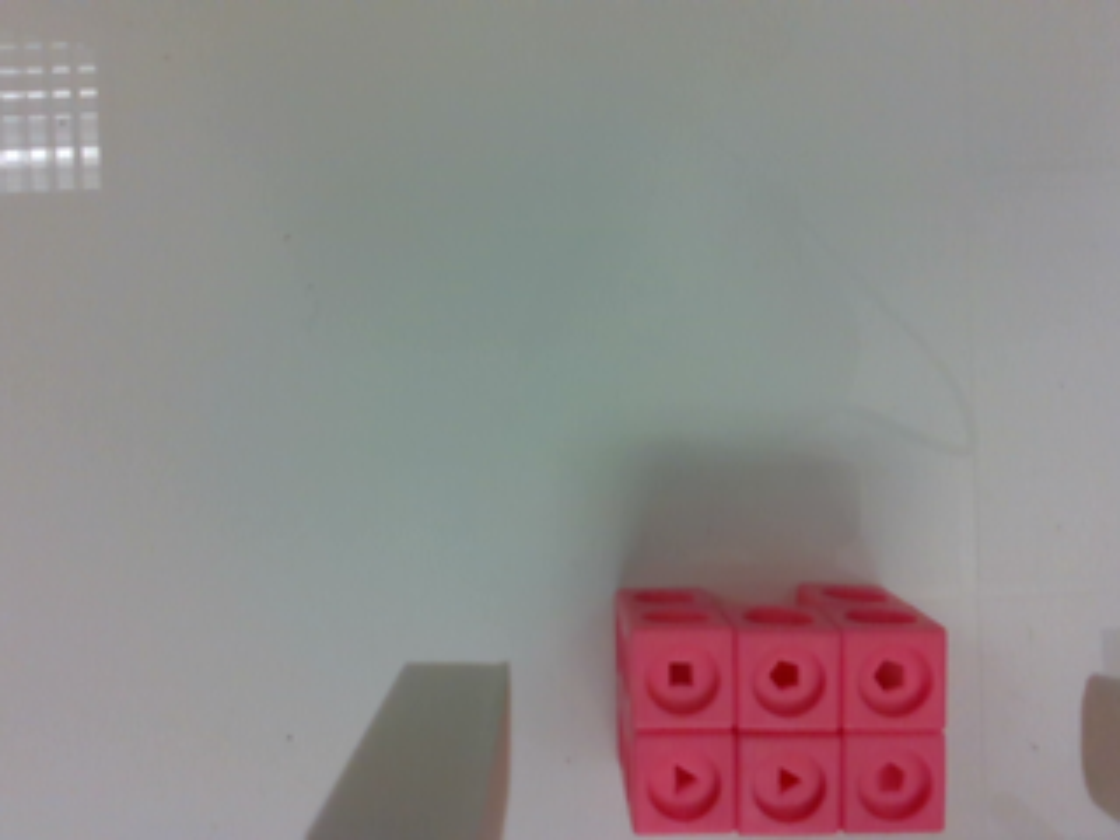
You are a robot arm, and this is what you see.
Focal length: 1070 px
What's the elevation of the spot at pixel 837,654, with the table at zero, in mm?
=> Approximately 36 millimeters.
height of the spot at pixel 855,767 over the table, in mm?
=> Approximately 36 millimeters.
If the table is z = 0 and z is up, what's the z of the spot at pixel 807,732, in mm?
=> Approximately 35 millimeters.
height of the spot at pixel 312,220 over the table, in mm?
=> Approximately 0 millimeters.
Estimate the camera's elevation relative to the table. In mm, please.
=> Approximately 236 millimeters.
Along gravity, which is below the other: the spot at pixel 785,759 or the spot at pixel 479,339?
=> The spot at pixel 479,339.
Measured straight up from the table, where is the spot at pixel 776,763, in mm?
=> Approximately 34 millimeters.
